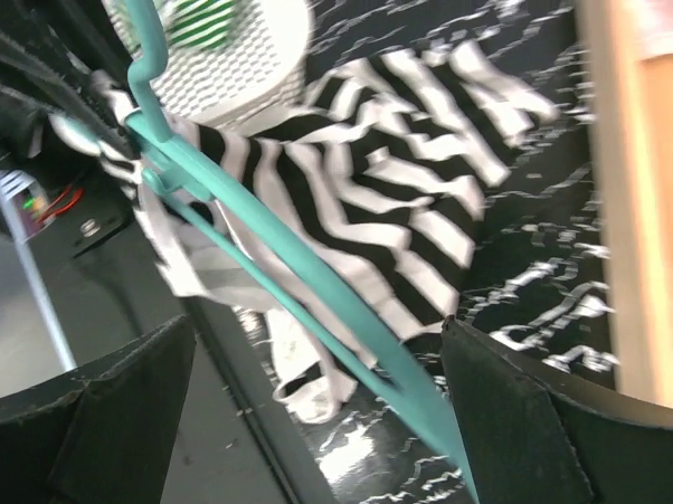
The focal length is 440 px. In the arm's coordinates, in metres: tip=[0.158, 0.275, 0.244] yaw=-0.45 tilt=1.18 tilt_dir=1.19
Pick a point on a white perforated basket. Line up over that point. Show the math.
White perforated basket: pixel (217, 88)
Where the gripper would land: (365, 377)
Error right in the image ≈ -0.141 m
Error up in the image ≈ 0.296 m
Image right, in the arm's axes = (cos(yaw), sin(yaw)) = (cos(-0.45), sin(-0.45)) = (0.900, -0.435)
Image up, in the arm's axes = (-sin(yaw), cos(yaw)) = (0.435, 0.900)
Move = error right * image right + error up * image up = -0.141 * (0.900, -0.435) + 0.296 * (0.435, 0.900) = (0.002, 0.328) m
Goal = tip + move = (0.158, 0.275) + (0.002, 0.328) = (0.160, 0.603) m
Distance to move = sqrt(0.002^2 + 0.328^2) = 0.328 m
Already lined up (within 0.02 m)? 0.328 >= 0.02, so no
